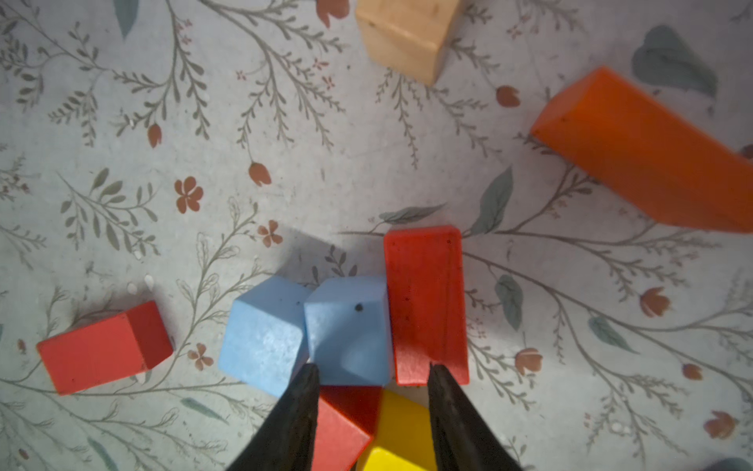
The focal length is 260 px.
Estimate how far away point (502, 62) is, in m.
0.104
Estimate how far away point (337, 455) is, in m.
0.101
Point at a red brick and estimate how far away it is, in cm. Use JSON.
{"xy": [425, 306], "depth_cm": 10.3}
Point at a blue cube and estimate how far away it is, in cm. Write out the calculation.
Position in the image: (348, 326)
Opposite edges: (307, 336), (391, 329)
Apparent size = √((391 - 307)² + (336 - 329)²) = 84 px
True size ≈ 3.1 cm
Distance from the camera = focal length · true size / apparent size = 260 · 3.1 / 84 = 9.6 cm
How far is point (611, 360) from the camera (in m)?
0.111
